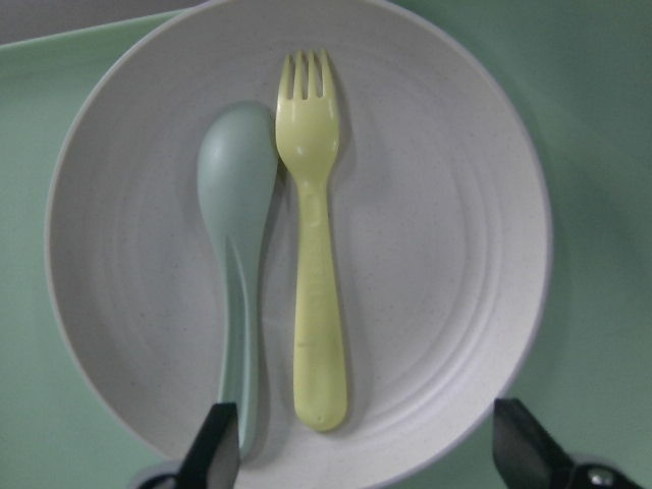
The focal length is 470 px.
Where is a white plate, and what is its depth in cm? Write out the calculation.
Pixel: (438, 255)
Opposite edges: (48, 244), (550, 244)
Apparent size = 550 − 48 = 502 px
Actual size ≈ 20.2 cm
Distance from the camera = focal length × actual size ÷ apparent size = 470 × 20.2 ÷ 502 = 18.9 cm
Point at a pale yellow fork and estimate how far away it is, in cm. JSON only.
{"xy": [316, 255], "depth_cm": 20.1}
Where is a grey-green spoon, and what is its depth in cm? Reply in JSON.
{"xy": [238, 224], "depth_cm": 20.0}
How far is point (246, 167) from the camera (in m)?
0.196
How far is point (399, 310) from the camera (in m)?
0.206
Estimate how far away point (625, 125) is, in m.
0.199
